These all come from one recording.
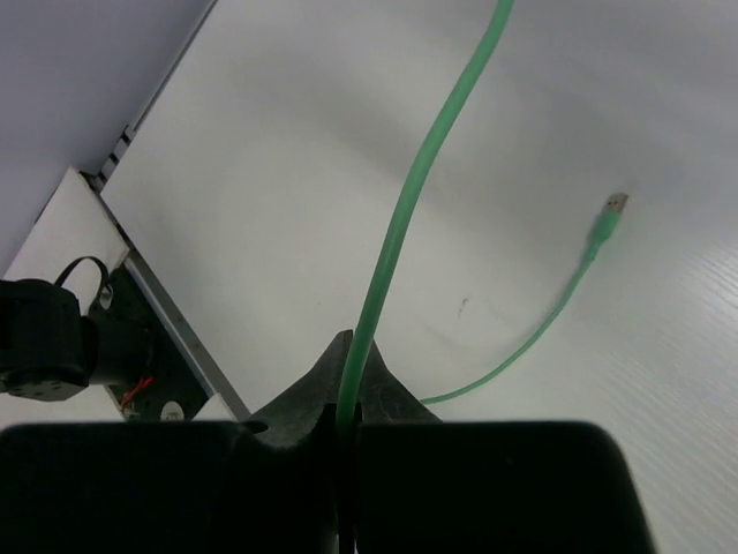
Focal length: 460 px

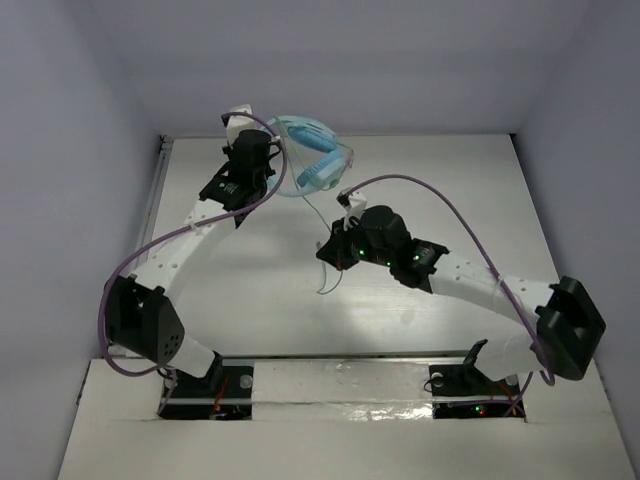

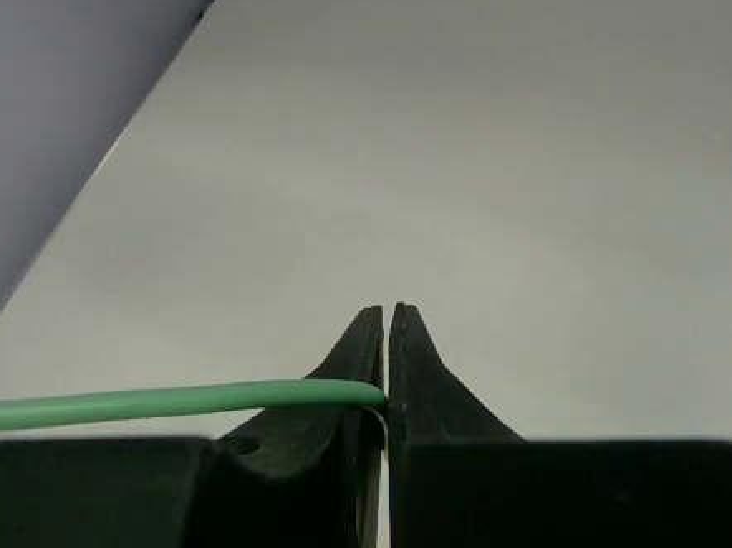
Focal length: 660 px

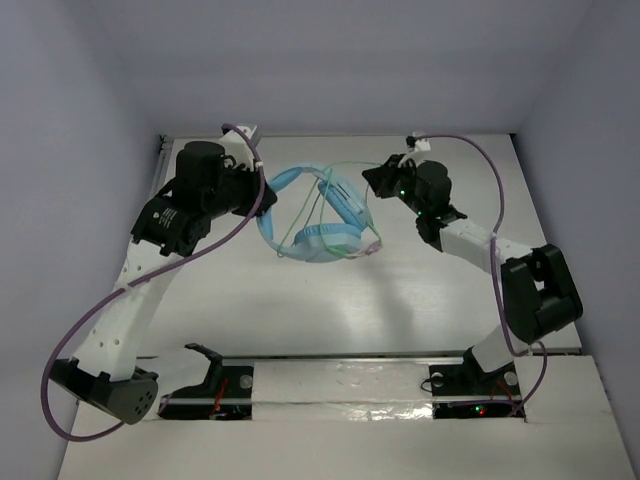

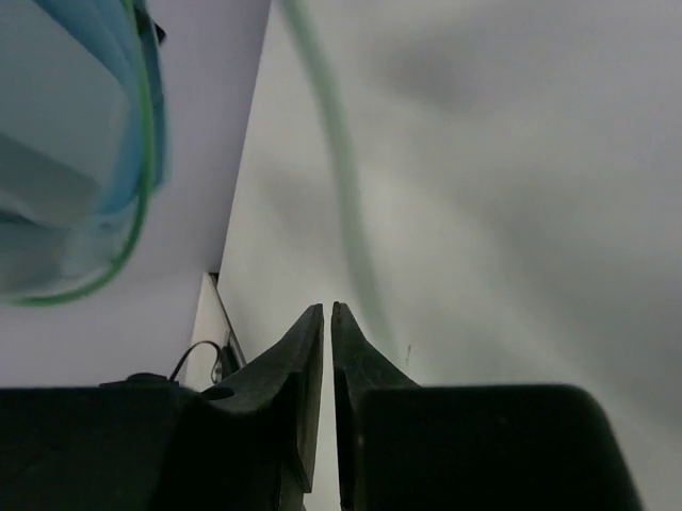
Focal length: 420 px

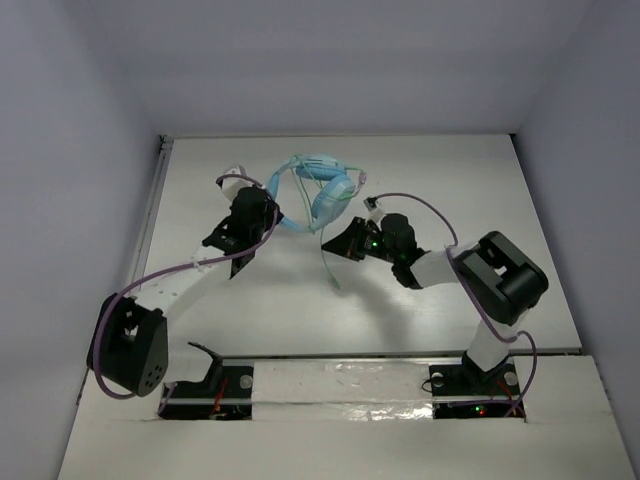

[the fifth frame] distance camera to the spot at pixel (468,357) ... 8.0 inches.
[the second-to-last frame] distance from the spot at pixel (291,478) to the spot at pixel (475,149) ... 7.4 inches.
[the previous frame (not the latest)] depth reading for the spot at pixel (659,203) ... 5.4 inches.
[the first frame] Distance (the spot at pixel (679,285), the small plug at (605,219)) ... 2.1 inches.
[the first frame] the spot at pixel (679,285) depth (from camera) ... 9.9 inches.
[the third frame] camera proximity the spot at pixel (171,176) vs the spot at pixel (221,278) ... The spot at pixel (221,278).
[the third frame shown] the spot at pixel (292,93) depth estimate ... 22.5 inches.
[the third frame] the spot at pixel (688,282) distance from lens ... 12.4 inches.
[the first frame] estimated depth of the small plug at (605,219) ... 10.8 inches.
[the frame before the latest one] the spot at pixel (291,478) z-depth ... 2.4 inches.
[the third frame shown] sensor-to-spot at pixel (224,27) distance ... 27.2 inches.
